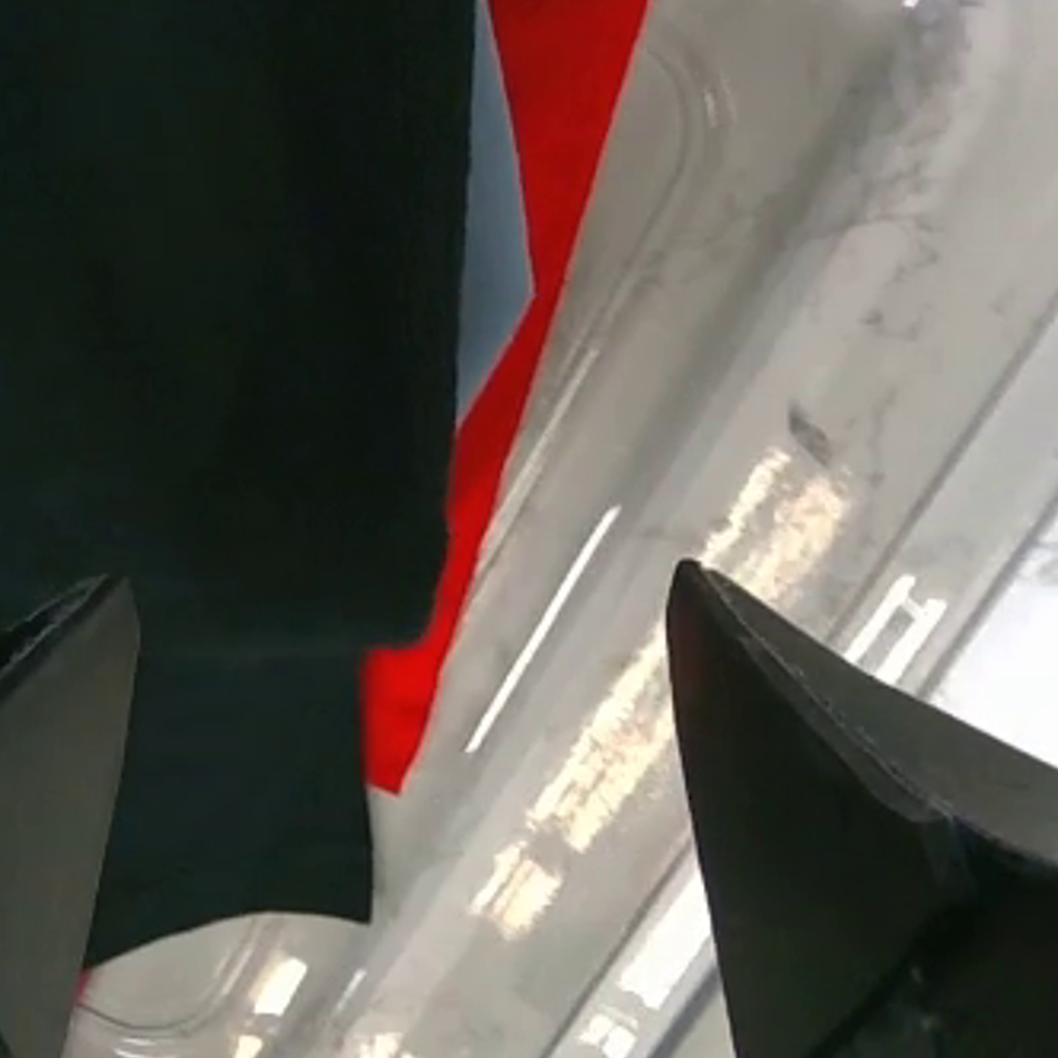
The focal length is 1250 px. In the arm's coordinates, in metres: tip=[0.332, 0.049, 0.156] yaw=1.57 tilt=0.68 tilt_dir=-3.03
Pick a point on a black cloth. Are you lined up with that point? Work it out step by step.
Black cloth: at (119, 151)
Where the gripper would land if lowered straight down: (416, 540)
Gap right in the picture: about -0.036 m
Gap up in the picture: about 0.054 m
Picture right, in the arm's axes = (cos(yaw), sin(yaw)) = (cos(1.57), sin(1.57)) = (0.001, 1.000)
Picture up, in the arm's axes = (-sin(yaw), cos(yaw)) = (-1.000, 0.001)
Move = gap right * picture right + gap up * picture up = -0.036 * (0.001, 1.000) + 0.054 * (-1.000, 0.001) = (-0.054, -0.036) m
Target = tip + move = (0.332, 0.049) + (-0.054, -0.036) = (0.278, 0.013) m
Length of the move = sqrt((-0.054)^2 + (-0.036)^2) = 0.065 m
Lined up (within 0.02 m)? 0.065 >= 0.02, so no
